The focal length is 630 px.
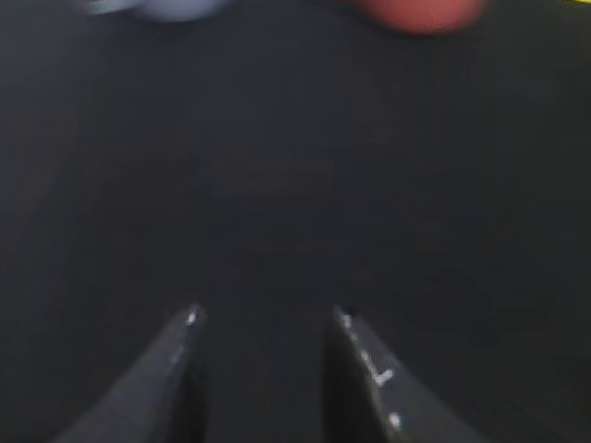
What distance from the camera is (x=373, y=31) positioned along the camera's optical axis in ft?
1.577

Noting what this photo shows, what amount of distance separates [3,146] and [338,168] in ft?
0.697

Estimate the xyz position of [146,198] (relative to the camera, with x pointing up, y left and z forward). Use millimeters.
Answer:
(14, 88, 370)

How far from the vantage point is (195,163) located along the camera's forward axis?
1.276ft

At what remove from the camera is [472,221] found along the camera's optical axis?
0.368 meters

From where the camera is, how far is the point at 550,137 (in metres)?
0.412

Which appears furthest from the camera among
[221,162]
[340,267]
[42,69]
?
[42,69]

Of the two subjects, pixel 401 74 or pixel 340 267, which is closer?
pixel 340 267

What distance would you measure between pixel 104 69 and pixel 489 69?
0.897ft

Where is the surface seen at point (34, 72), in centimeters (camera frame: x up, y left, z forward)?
(10.6, 18.6, 43.9)

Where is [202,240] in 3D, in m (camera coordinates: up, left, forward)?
(-0.011, 0.052, 0.352)

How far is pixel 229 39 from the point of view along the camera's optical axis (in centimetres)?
47.1

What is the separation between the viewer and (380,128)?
41.4cm

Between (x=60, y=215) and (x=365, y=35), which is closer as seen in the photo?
(x=60, y=215)

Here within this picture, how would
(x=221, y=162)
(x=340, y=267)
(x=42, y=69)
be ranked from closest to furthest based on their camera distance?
1. (x=340, y=267)
2. (x=221, y=162)
3. (x=42, y=69)

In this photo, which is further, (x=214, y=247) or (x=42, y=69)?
(x=42, y=69)

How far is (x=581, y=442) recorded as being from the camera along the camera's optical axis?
0.293 metres

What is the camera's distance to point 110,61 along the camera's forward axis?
1.479 ft

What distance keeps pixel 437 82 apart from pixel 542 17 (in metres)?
0.121

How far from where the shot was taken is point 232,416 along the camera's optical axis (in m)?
0.292

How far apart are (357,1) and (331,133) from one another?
0.154 m

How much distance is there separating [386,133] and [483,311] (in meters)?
0.134

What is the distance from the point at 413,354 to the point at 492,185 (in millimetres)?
126
